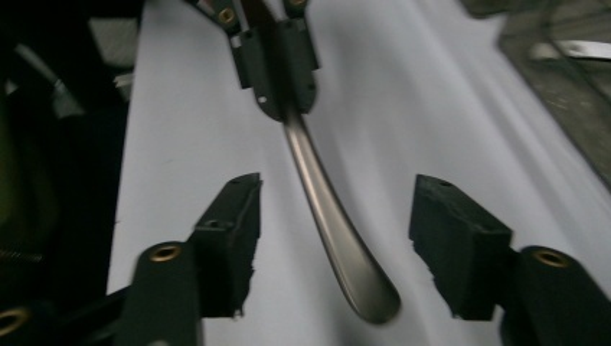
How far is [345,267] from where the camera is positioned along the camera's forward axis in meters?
0.115

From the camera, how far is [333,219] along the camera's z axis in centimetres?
12.3

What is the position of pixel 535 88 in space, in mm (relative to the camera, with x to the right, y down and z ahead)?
(138, -51, 185)

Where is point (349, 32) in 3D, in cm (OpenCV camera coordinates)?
(3.4, -10.6, 23.3)

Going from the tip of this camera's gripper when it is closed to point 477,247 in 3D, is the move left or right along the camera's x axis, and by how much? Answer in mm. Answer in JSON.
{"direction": "right", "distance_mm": 29}

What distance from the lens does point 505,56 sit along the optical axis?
0.673ft

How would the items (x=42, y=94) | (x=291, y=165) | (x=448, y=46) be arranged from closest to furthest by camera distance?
(x=291, y=165), (x=448, y=46), (x=42, y=94)

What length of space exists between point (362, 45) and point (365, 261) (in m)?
0.168

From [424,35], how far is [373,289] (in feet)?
0.626

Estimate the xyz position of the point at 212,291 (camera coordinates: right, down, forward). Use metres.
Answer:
(-0.021, 0.027, 0.072)

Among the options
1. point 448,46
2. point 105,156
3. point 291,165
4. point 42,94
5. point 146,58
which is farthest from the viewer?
point 42,94

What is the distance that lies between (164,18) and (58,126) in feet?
0.459

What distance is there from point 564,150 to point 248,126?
18.1 cm

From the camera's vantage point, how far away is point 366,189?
171mm

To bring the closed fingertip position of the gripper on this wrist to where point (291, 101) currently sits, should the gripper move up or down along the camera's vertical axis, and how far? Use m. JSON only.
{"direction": "up", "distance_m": 0.040}

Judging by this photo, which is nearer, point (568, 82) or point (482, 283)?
point (482, 283)

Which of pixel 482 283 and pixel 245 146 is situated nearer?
pixel 482 283

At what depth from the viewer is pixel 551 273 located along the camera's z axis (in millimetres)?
62

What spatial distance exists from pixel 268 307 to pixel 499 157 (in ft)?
0.478

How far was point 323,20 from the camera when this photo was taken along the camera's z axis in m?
0.243

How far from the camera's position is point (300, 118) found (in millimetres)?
139

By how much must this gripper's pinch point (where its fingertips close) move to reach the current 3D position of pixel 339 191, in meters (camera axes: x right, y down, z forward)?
(0.010, 0.001, 0.060)

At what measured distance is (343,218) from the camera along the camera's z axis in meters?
0.124

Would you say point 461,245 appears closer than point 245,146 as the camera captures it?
Yes

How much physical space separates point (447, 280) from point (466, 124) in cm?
13.2

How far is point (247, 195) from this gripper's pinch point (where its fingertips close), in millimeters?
36

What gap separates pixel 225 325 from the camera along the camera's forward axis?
0.146 m
